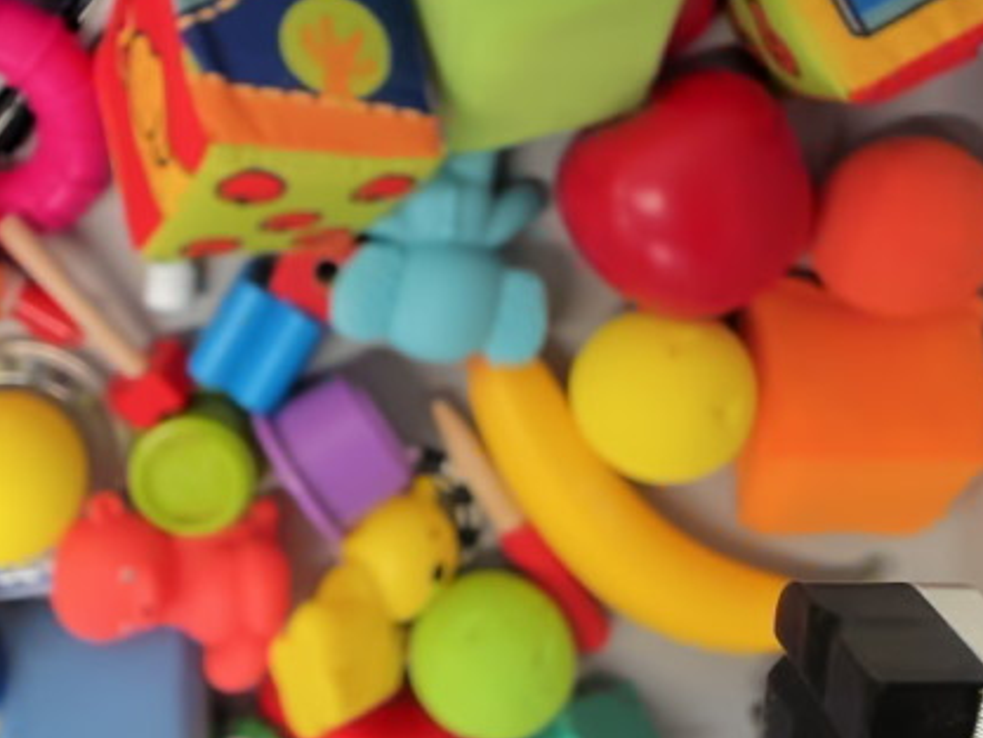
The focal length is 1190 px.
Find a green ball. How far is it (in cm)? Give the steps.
Location: (493, 647)
Edge pixels: (434, 600), (552, 719)
Apparent span = sqrt((552 - 434)^2 + (719 - 600)^2) = 168 px
Real span: about 5.9 cm
Depth = focal length * real span / apparent span = 1190 * 5.9 / 168 = 41.8 cm
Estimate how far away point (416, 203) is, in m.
0.40
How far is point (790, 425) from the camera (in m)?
0.41
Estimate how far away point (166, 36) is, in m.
0.33
